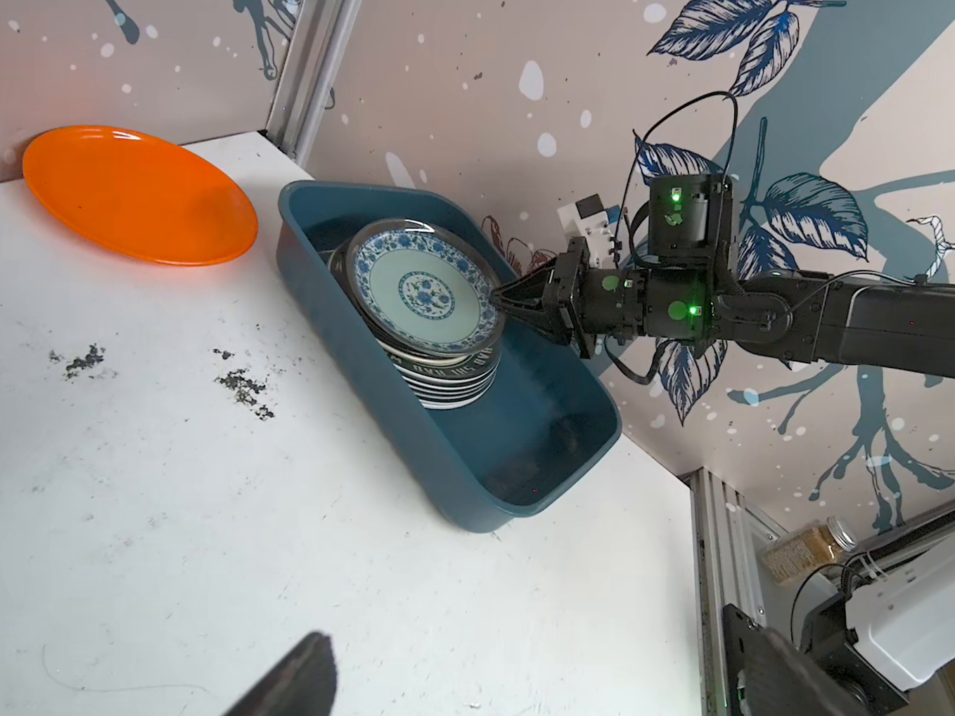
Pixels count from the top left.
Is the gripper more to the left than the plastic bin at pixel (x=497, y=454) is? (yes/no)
no
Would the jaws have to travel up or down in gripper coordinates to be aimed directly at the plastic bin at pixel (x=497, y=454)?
down
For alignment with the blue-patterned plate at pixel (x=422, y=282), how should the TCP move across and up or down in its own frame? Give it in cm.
10.9 to the left, then 4.2 down
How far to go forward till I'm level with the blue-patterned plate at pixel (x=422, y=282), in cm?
39.8
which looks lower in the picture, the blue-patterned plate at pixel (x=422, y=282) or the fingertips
the fingertips
